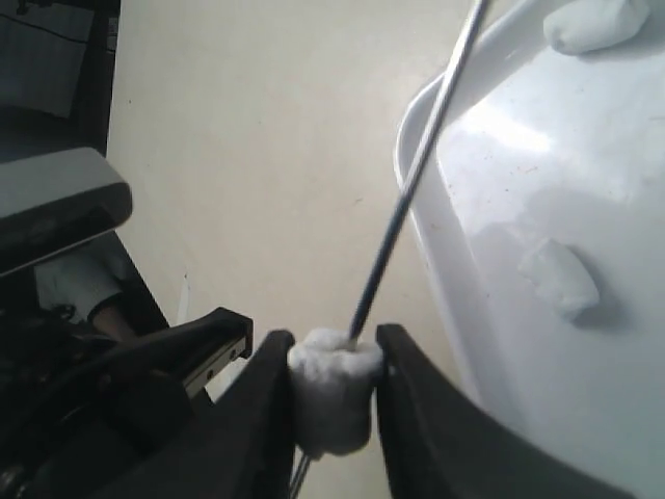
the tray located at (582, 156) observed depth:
17.5cm
